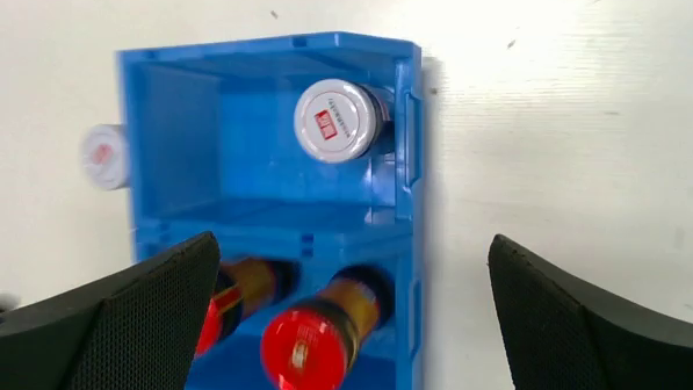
Do we move right or left to line up with the bin located at (175, 130)?
a: right b: left
Answer: b
How far in front of the end effector tip, along its axis, is the bin located at (175, 130)?
a: 0.470 m b: 0.230 m
Answer: b
